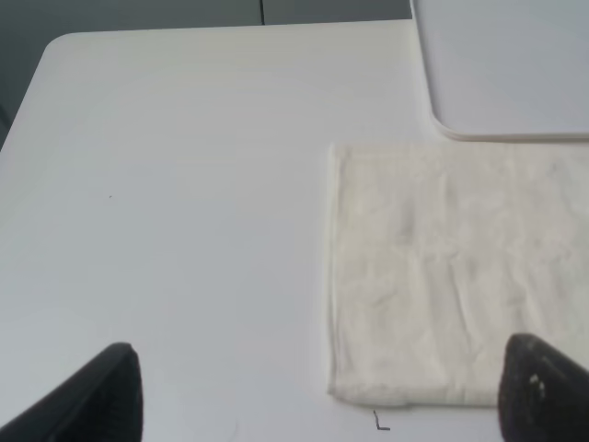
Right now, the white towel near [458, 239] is 0.325 meters from the gripper tips.
